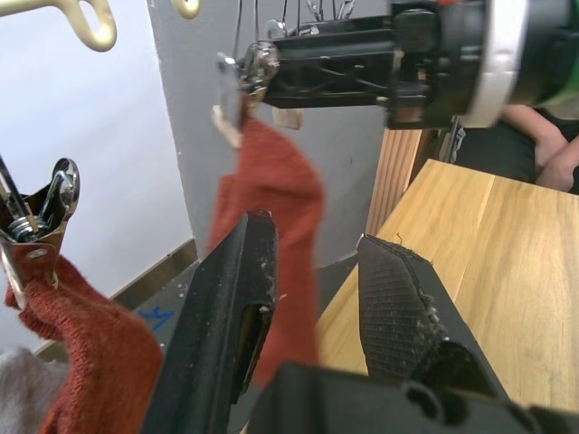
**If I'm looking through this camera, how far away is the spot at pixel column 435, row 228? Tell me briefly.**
About 403 mm.

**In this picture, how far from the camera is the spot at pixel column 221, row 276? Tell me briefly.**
It's roughly 69 mm from the lens.

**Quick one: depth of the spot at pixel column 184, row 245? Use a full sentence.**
The camera is 1100 mm from the spot at pixel column 184, row 245.

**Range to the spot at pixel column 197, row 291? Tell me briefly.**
I'd estimate 68 mm.

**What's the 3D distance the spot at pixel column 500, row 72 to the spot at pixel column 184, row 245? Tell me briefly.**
Looks like 1060 mm.

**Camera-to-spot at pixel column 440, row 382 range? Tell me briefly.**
Around 63 mm.

